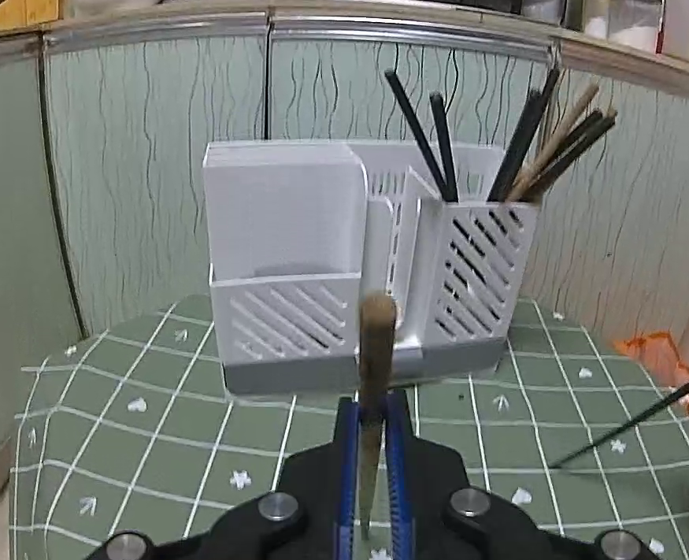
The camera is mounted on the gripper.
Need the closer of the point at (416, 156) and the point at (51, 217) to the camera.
Pretty sure it's the point at (416, 156).

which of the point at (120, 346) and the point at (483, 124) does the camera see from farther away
The point at (483, 124) is further away.

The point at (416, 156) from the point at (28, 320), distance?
31.9 inches or so.

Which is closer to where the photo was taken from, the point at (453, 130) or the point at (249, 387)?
the point at (249, 387)

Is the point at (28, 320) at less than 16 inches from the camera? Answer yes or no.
No.

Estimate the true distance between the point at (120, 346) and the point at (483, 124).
It's about 24.0 inches.

